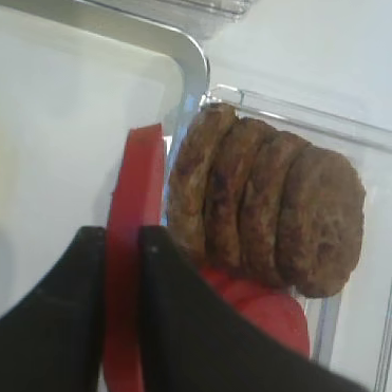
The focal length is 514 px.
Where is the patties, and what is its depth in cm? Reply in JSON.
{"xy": [264, 208], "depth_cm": 27.8}
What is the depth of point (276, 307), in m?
0.31
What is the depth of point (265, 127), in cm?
29.8
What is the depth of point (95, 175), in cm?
33.5
